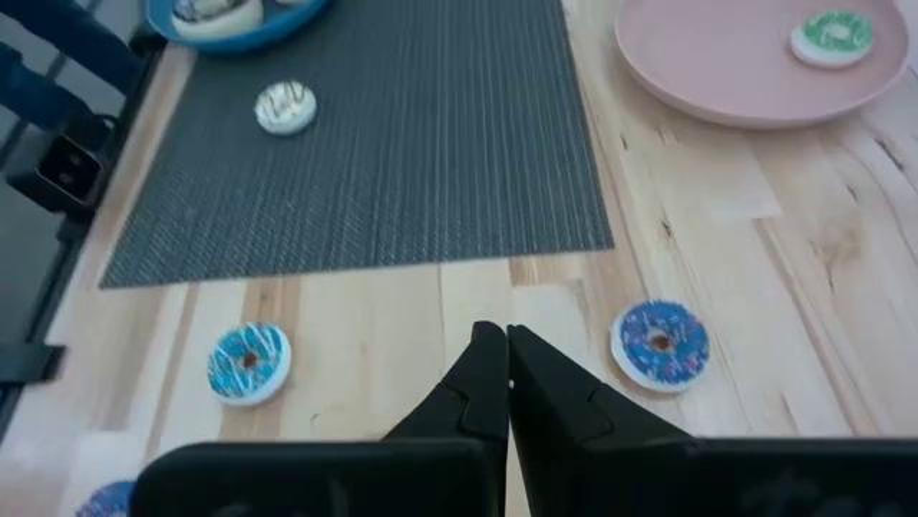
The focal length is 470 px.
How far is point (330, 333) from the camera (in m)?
0.29
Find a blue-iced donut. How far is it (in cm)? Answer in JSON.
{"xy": [661, 352], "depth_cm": 24.2}
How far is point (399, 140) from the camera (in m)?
0.36
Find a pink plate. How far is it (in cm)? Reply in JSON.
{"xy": [706, 48], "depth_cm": 36.4}
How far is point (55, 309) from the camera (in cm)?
32.5
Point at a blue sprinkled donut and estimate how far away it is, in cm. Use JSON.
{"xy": [109, 497], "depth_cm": 23.9}
